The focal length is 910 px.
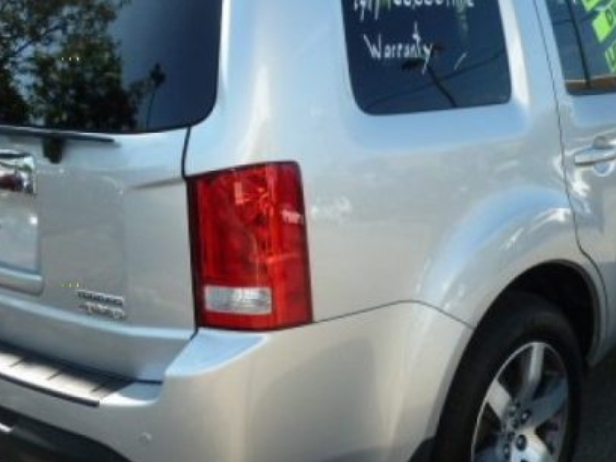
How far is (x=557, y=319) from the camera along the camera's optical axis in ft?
9.23

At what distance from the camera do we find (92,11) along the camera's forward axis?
233 centimetres

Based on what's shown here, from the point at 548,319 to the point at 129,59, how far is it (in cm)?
146

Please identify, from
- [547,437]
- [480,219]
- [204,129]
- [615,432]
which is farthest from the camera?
[615,432]

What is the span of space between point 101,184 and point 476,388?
1.14 meters

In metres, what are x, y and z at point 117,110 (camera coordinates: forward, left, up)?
(2.20, 0.45, 0.29)

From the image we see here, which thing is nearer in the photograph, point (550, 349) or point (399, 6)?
point (399, 6)

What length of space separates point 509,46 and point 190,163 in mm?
1147

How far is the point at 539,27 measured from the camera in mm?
2796

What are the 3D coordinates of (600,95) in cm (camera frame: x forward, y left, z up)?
(303, -99, 46)

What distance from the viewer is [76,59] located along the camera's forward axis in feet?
7.63

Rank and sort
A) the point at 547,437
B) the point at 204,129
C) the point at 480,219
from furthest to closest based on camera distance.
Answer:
the point at 547,437, the point at 480,219, the point at 204,129

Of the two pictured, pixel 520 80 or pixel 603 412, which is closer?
pixel 520 80

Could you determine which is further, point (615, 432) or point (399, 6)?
point (615, 432)

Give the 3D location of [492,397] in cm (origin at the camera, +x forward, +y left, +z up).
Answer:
(269, -55, -49)

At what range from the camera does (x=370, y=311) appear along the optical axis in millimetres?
2231

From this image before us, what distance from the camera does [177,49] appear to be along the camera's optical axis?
2.13 meters

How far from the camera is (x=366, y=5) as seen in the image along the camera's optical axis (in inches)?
90.9

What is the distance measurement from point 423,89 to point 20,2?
3.71 ft

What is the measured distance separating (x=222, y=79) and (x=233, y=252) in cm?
39

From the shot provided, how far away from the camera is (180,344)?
7.00 ft

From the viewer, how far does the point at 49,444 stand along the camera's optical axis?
7.49 feet

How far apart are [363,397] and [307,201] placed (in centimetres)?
52
